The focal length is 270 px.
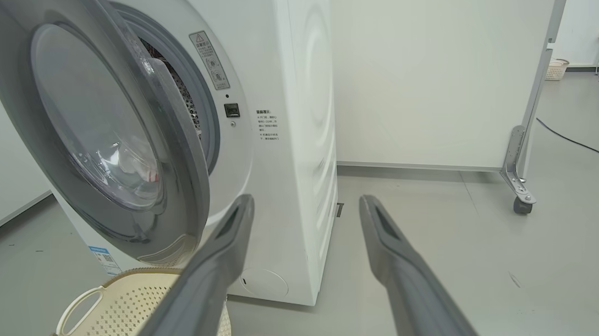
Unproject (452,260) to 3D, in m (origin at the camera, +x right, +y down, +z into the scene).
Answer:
(0.411, 0.247, 0.706)

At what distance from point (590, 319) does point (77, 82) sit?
3.660ft

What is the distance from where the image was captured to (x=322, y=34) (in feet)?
1.787

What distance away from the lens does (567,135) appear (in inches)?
52.81

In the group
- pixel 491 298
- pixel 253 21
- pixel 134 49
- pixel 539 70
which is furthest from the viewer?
pixel 539 70

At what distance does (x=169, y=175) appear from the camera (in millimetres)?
318

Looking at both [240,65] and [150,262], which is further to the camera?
[150,262]

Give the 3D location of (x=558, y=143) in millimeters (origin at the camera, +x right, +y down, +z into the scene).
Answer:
(1218, -116, 1274)

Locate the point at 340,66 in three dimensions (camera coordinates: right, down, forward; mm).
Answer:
(132, -325, 915)

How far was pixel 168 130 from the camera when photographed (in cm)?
27.1

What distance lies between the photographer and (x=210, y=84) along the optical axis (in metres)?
0.410

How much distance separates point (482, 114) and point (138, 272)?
1066 millimetres

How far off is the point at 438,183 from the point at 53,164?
3.801 ft

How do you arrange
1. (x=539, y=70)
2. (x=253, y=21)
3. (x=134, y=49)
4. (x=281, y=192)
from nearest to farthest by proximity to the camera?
(x=134, y=49) → (x=253, y=21) → (x=281, y=192) → (x=539, y=70)

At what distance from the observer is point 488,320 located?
1.785 feet

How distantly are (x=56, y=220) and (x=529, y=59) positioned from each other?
5.724 feet

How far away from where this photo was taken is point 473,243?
757 millimetres

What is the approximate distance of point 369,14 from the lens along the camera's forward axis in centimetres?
82.6

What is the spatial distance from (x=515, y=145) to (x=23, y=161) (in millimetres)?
1850

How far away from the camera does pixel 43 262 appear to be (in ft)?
2.750

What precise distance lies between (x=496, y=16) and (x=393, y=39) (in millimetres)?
264

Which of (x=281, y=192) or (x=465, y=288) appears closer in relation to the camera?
(x=281, y=192)

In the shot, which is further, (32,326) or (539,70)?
(539,70)
